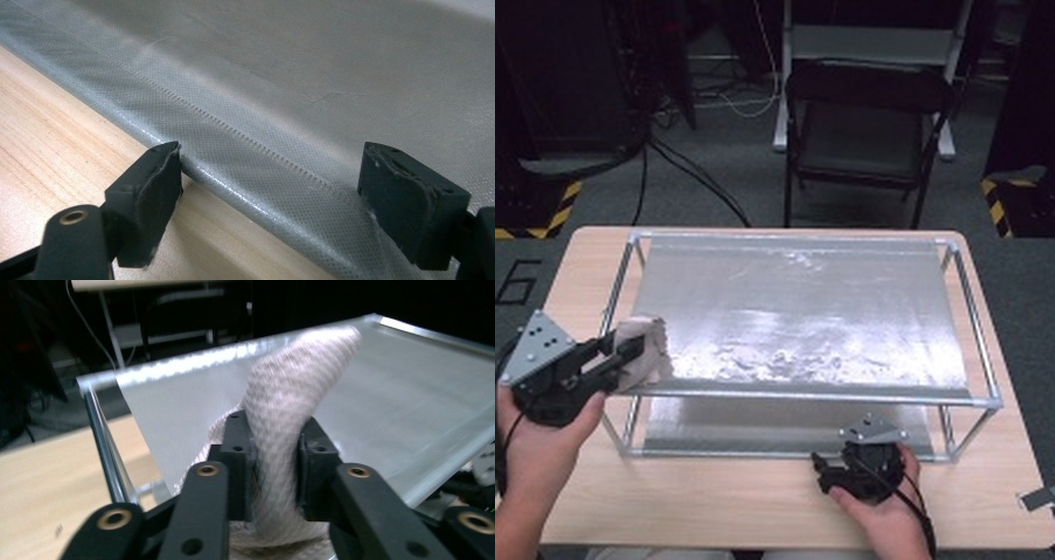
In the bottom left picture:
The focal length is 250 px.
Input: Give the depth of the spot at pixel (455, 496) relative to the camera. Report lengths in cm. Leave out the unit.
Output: 32.5
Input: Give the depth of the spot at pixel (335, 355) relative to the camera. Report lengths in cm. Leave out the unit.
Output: 8.9
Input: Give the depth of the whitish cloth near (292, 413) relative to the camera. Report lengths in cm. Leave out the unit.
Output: 8.9
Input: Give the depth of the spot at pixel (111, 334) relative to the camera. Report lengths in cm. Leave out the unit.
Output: 179.7
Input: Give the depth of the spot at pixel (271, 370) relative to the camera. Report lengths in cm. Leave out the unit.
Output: 9.0
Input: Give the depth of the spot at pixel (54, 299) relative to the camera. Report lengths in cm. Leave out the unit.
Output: 182.6
